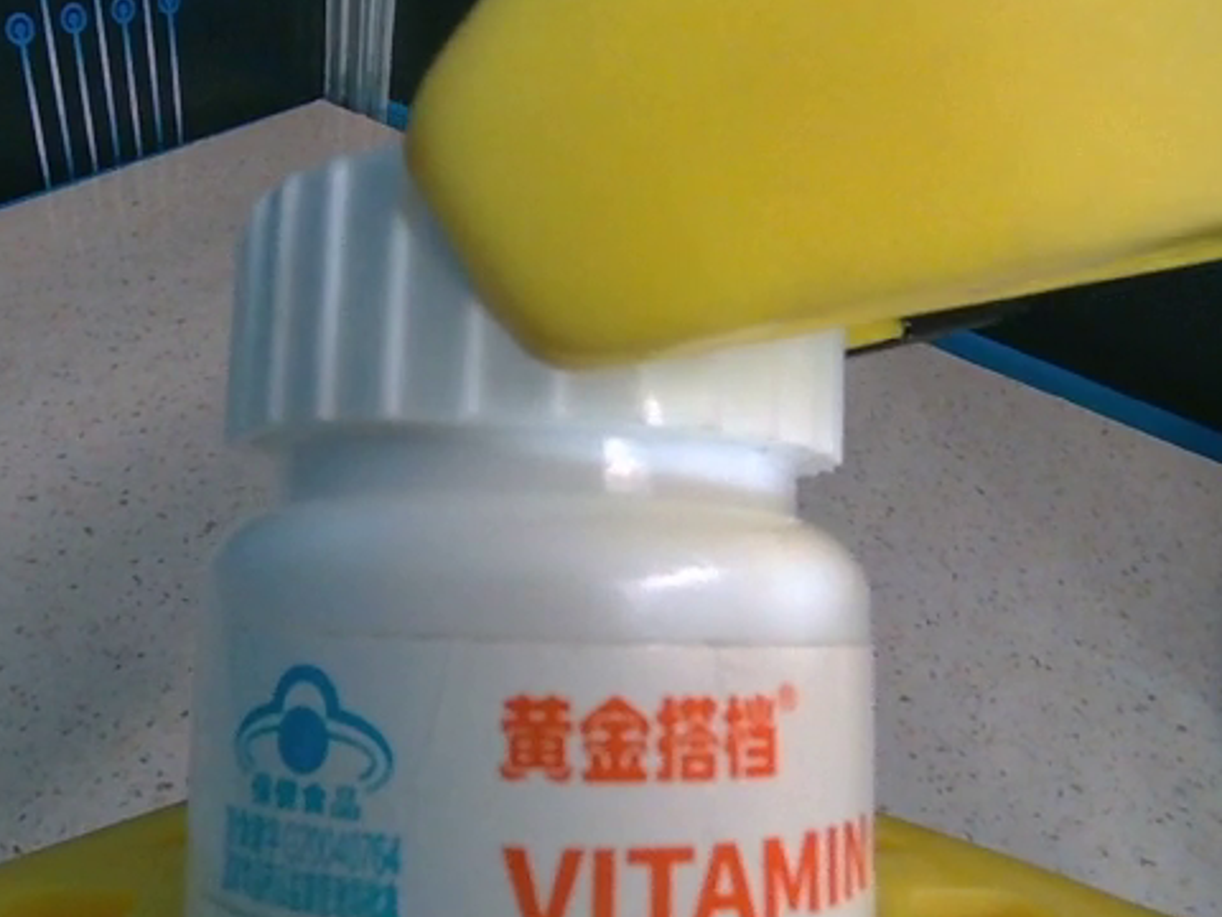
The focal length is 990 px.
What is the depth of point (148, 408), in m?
0.460
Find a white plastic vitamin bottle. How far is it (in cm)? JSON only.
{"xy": [530, 793], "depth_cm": 4.6}
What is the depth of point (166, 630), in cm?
36.3
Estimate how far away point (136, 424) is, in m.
0.450
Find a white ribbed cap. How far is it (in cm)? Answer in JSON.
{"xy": [360, 322], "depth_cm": 5.2}
